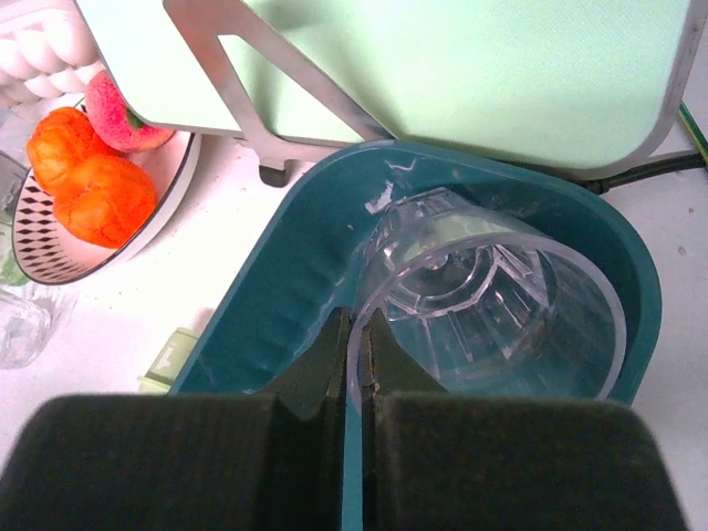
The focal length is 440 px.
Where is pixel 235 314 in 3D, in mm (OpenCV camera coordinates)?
(-54, 21, 193)

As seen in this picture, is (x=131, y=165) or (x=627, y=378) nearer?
(x=627, y=378)

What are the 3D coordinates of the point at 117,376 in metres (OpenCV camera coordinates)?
(-0.170, 0.077, 0.306)

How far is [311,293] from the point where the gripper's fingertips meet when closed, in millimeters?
84

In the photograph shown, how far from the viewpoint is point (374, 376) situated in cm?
8.8

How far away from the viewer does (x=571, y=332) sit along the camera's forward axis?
158mm

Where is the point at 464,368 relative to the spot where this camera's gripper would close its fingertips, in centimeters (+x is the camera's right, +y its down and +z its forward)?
(5.0, 2.4, 3.1)

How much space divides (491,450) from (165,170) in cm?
37.0

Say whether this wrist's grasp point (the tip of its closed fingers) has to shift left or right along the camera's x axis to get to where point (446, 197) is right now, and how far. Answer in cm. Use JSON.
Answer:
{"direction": "right", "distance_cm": 4.4}

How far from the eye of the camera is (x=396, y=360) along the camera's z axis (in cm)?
9.6

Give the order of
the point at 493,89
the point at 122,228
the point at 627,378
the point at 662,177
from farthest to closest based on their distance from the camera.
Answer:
the point at 122,228, the point at 662,177, the point at 493,89, the point at 627,378

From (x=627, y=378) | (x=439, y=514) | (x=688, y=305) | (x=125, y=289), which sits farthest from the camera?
(x=125, y=289)

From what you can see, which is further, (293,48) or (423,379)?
(293,48)

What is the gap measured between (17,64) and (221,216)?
0.30 metres

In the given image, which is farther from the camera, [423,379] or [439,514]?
[423,379]

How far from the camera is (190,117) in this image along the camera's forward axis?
0.28 meters

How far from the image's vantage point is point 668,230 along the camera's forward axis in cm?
19.6

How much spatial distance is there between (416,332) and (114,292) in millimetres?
266

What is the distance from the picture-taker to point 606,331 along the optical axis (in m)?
0.14

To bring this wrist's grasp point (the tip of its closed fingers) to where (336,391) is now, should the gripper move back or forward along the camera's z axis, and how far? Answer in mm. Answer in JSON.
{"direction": "back", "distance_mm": 69}

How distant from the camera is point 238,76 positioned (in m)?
0.20

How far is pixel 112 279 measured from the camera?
0.35 metres

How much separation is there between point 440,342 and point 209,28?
0.16 metres

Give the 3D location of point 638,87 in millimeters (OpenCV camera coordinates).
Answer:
(90, -58, 138)

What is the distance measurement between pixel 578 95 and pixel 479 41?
39 millimetres

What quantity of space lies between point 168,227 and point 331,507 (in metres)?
0.32

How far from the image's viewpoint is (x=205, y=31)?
171mm
